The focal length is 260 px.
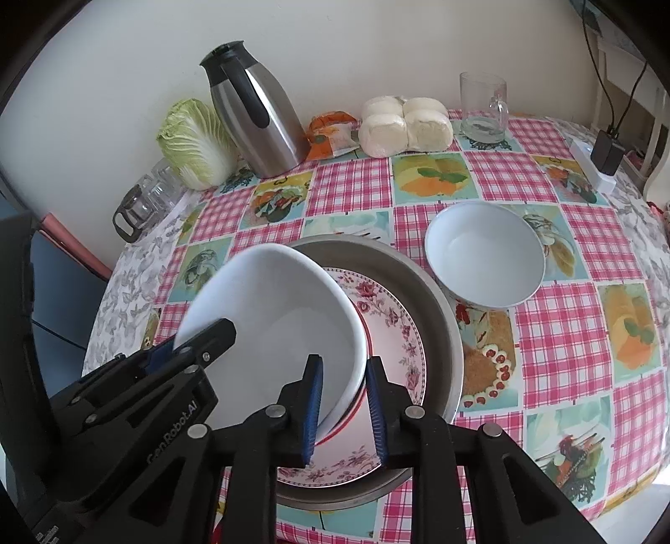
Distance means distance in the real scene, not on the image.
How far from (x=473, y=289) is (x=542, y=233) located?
0.472 ft

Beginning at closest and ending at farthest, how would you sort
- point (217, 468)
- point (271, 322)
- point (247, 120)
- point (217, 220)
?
point (217, 468) → point (271, 322) → point (247, 120) → point (217, 220)

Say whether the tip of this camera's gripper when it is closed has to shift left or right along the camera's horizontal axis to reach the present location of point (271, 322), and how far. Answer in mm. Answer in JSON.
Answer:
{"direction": "left", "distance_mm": 44}

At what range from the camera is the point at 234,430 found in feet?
0.227

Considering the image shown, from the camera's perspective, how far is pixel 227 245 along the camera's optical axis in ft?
1.242

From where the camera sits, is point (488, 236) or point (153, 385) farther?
point (488, 236)

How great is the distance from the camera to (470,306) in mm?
184

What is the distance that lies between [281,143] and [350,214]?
0.668 feet

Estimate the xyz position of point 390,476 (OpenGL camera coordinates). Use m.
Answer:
(0.033, -0.119, -0.136)

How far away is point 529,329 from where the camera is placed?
0.654ft

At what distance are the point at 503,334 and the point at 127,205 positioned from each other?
2.570ft

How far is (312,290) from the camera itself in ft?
0.448

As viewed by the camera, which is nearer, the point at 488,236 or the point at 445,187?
the point at 488,236

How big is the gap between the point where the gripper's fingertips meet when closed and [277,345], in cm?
4.8

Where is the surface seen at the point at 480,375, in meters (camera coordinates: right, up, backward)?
(0.126, -0.072, -0.199)

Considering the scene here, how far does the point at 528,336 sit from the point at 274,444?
0.241 m

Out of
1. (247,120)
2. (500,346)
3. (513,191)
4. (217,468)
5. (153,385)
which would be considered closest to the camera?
(217,468)

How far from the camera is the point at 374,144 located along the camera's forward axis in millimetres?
341

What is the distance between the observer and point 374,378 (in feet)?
0.319

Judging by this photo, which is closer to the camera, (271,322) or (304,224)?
(271,322)

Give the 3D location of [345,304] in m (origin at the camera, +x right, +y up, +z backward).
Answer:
(0.003, -0.004, -0.117)

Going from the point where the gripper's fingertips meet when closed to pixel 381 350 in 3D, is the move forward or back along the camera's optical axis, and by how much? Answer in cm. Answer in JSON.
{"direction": "forward", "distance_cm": 7.7}

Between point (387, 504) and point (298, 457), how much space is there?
178mm

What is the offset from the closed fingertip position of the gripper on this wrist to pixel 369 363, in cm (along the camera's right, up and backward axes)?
(1.2, 0.7, 2.3)

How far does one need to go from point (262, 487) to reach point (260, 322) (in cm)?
11.8

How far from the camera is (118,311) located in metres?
0.422

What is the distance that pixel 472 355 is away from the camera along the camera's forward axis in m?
0.209
